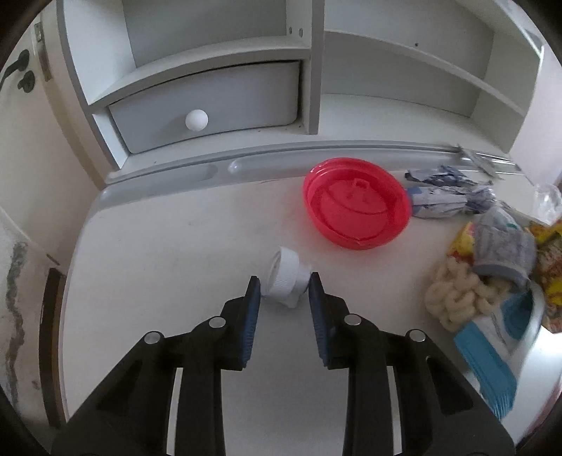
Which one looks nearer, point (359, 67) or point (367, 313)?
point (367, 313)

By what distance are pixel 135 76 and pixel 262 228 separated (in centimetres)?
22.2

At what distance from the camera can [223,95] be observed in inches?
7.24

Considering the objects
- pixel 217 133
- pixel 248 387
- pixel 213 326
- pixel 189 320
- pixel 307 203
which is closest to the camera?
pixel 213 326

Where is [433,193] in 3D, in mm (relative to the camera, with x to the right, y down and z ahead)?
(129, -29, 148)

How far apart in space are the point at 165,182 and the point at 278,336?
0.175m

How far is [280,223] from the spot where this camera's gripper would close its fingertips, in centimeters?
4.8

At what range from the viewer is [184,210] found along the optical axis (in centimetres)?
16.8

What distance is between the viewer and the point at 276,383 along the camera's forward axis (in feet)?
0.320

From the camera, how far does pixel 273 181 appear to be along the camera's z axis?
0.604ft

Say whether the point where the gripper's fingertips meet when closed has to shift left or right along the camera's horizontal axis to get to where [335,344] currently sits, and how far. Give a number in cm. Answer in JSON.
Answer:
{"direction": "right", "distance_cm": 1.9}

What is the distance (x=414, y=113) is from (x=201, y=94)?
33.9 cm

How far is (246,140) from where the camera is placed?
0.217 meters

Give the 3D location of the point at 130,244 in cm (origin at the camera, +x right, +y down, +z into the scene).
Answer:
(-12.8, 1.4, 15.0)

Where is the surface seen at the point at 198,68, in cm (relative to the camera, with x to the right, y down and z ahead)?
(-7.6, -14.6, 14.6)

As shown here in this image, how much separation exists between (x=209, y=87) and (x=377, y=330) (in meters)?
0.232

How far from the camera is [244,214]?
0.540 feet

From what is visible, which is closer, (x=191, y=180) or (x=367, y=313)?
(x=367, y=313)

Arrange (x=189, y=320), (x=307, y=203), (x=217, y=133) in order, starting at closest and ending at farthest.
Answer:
1. (x=189, y=320)
2. (x=307, y=203)
3. (x=217, y=133)

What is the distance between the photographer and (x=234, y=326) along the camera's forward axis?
0.076m

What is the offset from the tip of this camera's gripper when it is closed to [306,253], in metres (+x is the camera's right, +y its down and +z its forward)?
(0.017, -0.018, 0.014)

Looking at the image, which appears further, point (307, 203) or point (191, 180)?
point (191, 180)

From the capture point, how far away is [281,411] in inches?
3.43

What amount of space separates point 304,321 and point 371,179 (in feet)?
0.397

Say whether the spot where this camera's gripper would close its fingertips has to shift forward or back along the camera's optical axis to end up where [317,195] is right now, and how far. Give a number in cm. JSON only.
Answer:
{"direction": "forward", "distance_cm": 3.0}

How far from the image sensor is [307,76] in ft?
0.561

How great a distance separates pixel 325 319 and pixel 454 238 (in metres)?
0.154
